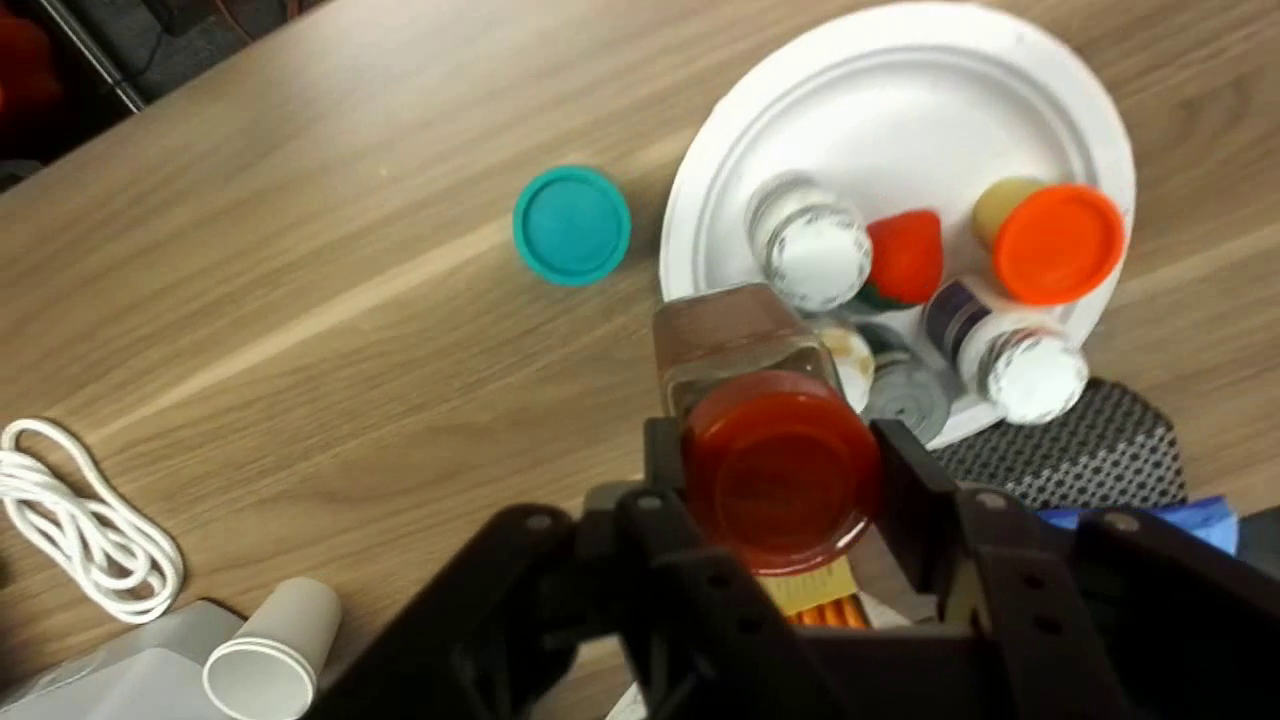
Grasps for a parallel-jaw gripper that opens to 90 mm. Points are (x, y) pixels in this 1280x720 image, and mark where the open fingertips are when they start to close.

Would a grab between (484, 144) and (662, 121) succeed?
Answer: No

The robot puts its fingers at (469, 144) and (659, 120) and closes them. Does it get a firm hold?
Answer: No

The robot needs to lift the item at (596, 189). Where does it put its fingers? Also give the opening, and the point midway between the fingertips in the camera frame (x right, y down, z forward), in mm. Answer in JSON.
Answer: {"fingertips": [[509, 174], [647, 249]], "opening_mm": 72, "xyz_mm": [-30, -70, 340]}

